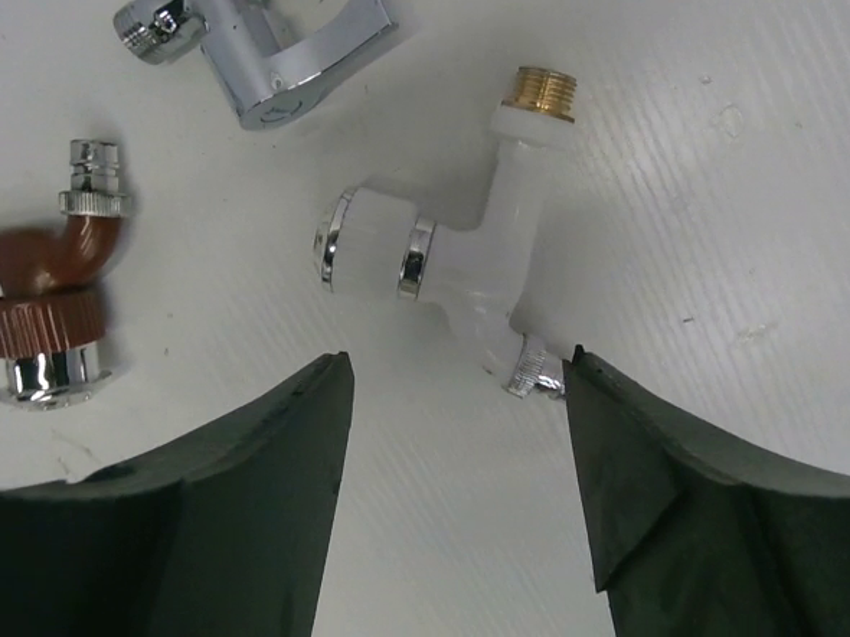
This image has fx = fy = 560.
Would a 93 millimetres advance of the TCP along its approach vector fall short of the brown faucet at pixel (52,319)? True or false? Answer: False.
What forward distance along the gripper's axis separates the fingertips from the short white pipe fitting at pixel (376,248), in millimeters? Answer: 48 millimetres.
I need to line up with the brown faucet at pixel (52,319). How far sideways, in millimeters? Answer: Left by 153 millimetres.
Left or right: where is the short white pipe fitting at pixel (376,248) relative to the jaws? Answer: Left.
